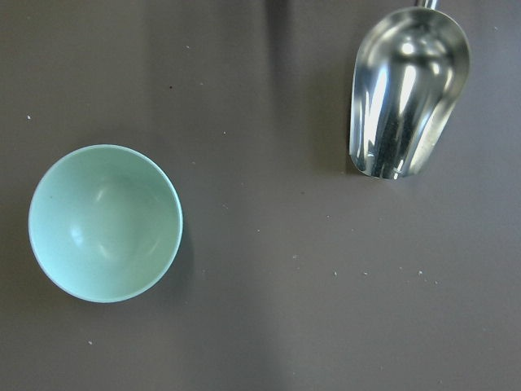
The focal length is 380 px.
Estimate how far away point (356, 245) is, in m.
0.37
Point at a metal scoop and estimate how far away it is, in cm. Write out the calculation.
Location: (411, 67)
Endpoints: (355, 65), (451, 110)
Size in the image = √((451 − 355)² + (110 − 65)²) = 106 px
Real size ≈ 9.7 cm
Depth = focal length × real size / size in the image = 380 × 9.7 / 106 = 34.8 cm
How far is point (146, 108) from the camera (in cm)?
38.0
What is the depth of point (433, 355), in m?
0.36
